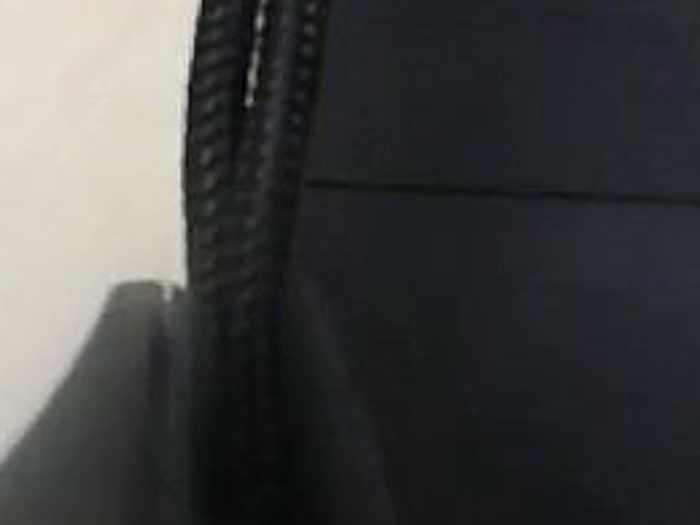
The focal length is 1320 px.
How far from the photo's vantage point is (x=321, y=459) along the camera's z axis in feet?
0.28

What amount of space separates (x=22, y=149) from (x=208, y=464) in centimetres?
20.6

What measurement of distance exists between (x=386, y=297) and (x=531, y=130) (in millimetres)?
30

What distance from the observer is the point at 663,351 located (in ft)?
0.56

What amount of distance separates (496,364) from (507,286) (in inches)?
0.41

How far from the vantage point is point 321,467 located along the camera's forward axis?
85 mm

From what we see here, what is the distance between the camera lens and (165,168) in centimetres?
26.4

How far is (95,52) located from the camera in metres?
0.28

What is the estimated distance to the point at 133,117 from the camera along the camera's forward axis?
0.27 meters

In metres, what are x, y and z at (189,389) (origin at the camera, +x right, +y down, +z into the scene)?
(-0.011, 0.009, 0.095)

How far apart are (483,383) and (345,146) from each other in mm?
40

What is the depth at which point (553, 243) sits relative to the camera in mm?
178

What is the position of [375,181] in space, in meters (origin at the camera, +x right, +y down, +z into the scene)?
(0.004, -0.011, 0.189)

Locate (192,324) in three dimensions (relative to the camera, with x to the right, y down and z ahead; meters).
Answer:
(-0.013, 0.005, 0.106)

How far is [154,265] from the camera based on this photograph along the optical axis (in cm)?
25.9

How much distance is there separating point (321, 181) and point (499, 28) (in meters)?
0.03

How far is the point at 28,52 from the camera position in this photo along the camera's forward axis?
29.0 cm
